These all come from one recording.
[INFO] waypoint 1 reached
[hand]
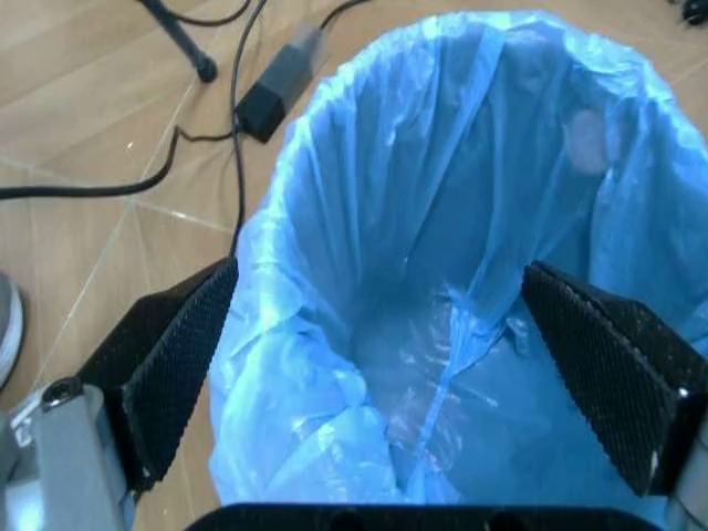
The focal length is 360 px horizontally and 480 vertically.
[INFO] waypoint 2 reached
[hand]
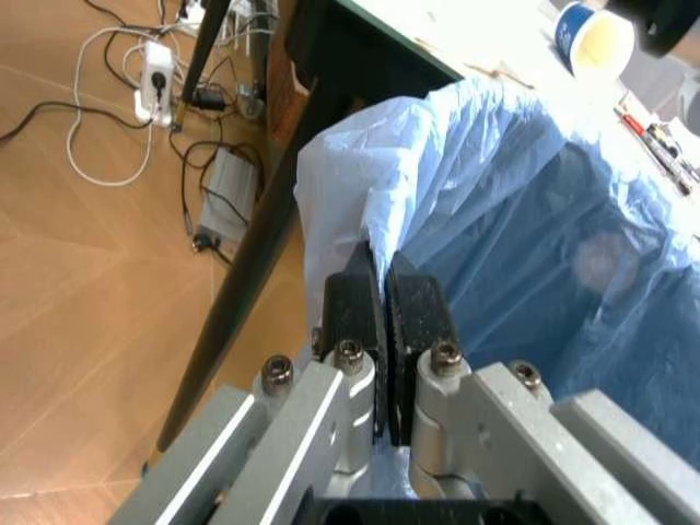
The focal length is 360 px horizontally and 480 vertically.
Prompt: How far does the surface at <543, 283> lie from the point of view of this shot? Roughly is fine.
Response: 0.22 meters

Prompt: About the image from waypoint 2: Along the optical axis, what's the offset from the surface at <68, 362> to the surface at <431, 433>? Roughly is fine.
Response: -0.61 meters

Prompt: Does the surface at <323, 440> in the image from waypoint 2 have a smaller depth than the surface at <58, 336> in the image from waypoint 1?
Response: Yes

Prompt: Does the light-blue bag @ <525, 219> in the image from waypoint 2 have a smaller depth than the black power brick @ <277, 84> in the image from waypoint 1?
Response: Yes

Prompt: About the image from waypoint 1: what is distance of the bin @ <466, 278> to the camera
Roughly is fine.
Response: 0.37 meters

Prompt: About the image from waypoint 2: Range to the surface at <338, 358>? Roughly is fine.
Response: 0.09 meters

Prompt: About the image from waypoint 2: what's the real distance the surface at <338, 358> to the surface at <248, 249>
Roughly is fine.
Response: 0.34 meters

